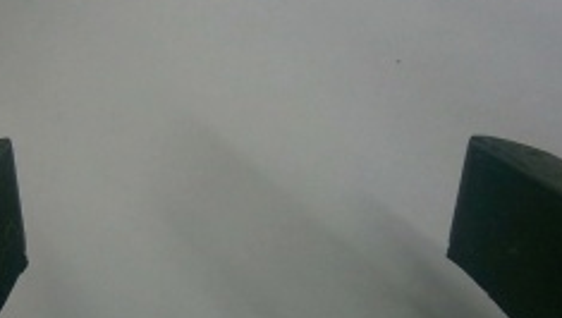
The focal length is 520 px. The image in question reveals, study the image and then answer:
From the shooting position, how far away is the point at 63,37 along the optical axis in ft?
0.591

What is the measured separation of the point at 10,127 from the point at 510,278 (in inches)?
5.99

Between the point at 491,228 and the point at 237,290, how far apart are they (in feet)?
0.206

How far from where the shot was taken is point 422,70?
149mm

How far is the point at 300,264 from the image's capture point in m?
0.130

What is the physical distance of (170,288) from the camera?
0.433 feet

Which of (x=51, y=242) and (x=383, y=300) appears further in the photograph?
(x=51, y=242)

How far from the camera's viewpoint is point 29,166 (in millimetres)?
157

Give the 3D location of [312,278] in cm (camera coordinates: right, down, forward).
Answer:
(0.7, 2.9, 12.8)

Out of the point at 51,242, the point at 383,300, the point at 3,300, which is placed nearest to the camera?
the point at 3,300

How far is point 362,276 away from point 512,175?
5.0 cm

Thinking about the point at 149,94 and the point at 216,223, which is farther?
the point at 149,94

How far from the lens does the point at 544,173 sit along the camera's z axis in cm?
8.3

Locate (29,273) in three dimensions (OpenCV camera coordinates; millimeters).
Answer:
(-73, 33, 140)

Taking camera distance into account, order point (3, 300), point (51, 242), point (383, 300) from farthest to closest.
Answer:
point (51, 242), point (383, 300), point (3, 300)

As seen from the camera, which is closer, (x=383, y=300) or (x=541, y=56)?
(x=383, y=300)

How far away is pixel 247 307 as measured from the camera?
127 millimetres

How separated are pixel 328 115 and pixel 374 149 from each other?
16mm

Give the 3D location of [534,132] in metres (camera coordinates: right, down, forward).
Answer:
(0.060, -0.006, 0.136)

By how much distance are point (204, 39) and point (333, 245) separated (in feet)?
0.262

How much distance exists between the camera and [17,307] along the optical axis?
136 mm

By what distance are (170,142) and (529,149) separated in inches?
3.73

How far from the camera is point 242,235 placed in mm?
136
